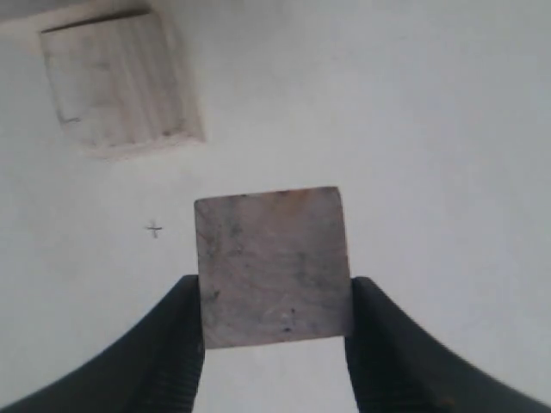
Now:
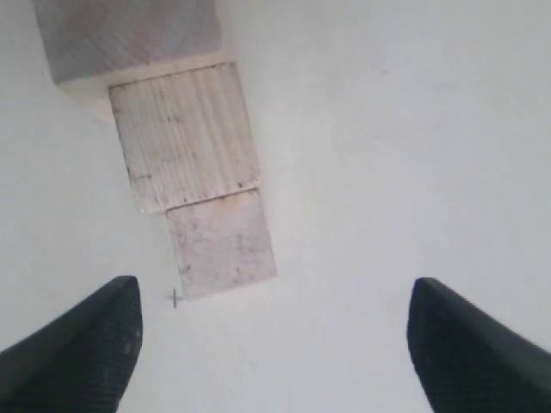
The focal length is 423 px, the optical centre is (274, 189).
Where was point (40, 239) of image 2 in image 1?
[19, 187]
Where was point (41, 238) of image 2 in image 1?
[20, 186]
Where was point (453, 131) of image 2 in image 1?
[427, 52]
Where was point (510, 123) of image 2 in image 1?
[490, 39]
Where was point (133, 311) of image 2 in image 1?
on the gripper
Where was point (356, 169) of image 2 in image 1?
[325, 101]
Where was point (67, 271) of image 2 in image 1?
[48, 216]
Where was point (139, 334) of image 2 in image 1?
on the gripper
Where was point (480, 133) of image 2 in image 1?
[457, 53]
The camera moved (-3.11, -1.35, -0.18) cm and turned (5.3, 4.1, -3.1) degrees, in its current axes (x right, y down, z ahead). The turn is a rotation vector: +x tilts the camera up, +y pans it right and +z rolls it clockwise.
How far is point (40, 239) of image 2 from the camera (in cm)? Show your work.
Match in image 1: (19, 187)
Lens distortion: small
With the camera's turn undone = (19, 187) rotated by (-5.3, -4.1, 3.1) degrees = (-25, 212)
Disparity in x = -25 - 40 = -65 px
Pixels from centre = -25 - 274 = -299 px
Depth = (focal length * move right - pixels from centre * move ahead) / disparity = (423 * (-3.11) - (-299) * (-0.18)) / (-65) = (-1315.53 - 53.82) / (-65) = -1369.35 / (-65) = 21.1 cm
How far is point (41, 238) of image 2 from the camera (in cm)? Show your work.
Match in image 1: (20, 186)
Lens distortion: small
With the camera's turn undone = (20, 186) rotated by (-5.3, -4.1, 3.1) degrees = (-24, 211)
Disparity in x = -24 - 41 = -65 px
Pixels from centre = -24 - 274 = -298 px
Depth = (focal length * move right - pixels from centre * move ahead) / disparity = (423 * (-3.11) - (-298) * (-0.18)) / (-65) = (-1315.53 - 53.64) / (-65) = -1369.17 / (-65) = 21.1 cm
